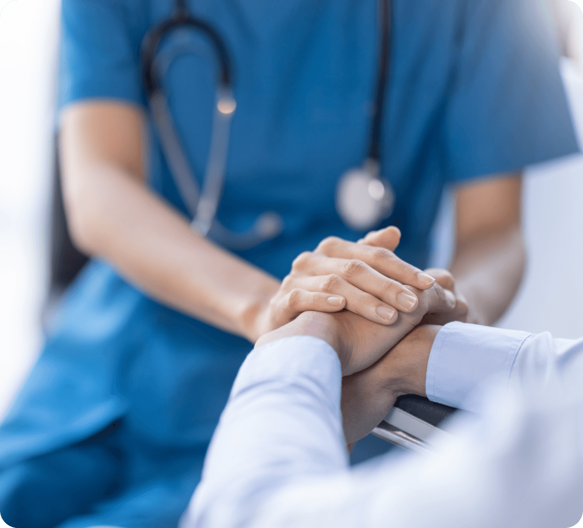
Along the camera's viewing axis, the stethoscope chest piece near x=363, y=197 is 33.6 inches out.
